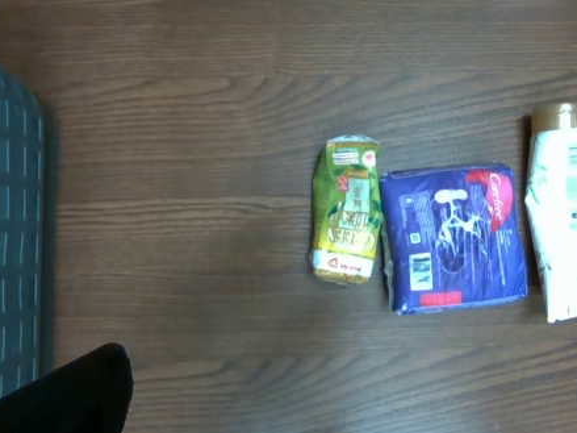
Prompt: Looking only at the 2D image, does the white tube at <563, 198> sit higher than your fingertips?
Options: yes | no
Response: yes

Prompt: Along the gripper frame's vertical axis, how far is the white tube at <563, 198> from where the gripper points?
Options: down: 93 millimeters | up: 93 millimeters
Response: down: 93 millimeters

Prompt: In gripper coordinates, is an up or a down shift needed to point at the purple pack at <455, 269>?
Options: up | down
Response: down

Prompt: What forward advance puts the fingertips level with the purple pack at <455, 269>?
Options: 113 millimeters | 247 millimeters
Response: 247 millimeters

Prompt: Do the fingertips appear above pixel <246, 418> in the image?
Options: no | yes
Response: yes

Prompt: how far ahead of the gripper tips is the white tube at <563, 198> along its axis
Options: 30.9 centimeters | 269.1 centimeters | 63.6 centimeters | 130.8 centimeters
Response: 30.9 centimeters

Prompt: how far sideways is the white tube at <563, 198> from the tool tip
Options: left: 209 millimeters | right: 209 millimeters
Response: right: 209 millimeters

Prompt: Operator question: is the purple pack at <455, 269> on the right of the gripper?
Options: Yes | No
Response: Yes

